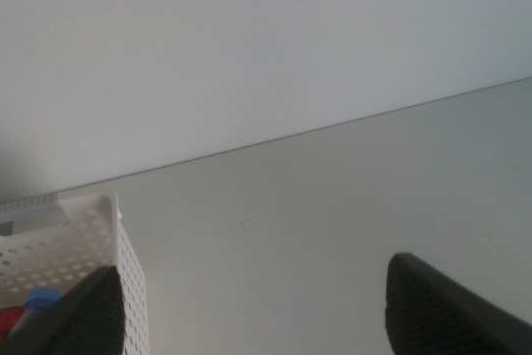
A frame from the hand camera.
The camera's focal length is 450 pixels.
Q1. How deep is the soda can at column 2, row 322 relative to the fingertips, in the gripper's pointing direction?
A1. about 25.4cm

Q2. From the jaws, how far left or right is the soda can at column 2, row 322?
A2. left: 23.6cm

